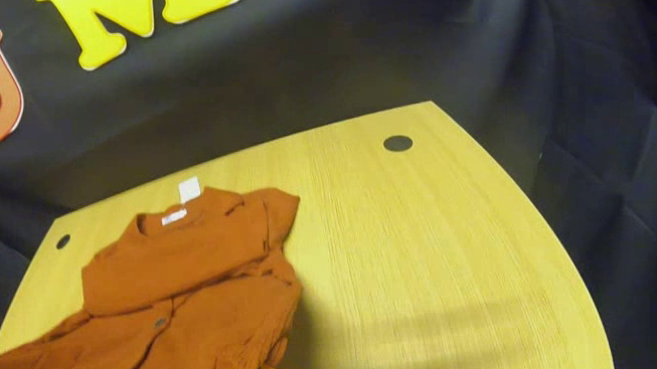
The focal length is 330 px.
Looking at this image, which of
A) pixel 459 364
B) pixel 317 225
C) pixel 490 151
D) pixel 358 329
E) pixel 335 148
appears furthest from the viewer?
pixel 490 151

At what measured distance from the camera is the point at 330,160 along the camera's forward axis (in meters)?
0.626

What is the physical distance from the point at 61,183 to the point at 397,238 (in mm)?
802

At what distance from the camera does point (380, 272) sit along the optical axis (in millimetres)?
400

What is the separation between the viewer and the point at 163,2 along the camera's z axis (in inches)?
17.98

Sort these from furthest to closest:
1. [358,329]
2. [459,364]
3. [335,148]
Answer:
[335,148] > [358,329] > [459,364]

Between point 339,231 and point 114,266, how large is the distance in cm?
40.6

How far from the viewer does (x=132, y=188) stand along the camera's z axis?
0.714 m

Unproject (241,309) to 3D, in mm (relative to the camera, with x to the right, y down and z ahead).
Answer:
(-107, 183, 377)

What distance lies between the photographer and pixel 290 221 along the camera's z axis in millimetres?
500

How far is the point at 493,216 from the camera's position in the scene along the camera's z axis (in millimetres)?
434

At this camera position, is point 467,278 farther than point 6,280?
No

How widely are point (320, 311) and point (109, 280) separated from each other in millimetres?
378

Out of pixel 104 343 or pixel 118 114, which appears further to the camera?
pixel 118 114

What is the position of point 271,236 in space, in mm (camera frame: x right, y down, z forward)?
(-84, 87, 464)

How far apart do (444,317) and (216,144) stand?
0.594 m

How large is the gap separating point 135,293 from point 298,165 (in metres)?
0.402

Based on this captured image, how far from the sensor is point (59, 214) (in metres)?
0.687

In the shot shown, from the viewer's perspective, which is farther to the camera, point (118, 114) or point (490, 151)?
point (490, 151)

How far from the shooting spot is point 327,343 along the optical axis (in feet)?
1.082

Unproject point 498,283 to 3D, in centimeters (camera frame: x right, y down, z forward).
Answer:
(22.1, 12.5, 34.9)

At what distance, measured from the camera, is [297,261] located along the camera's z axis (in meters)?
0.441

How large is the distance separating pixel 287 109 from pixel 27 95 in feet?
1.958
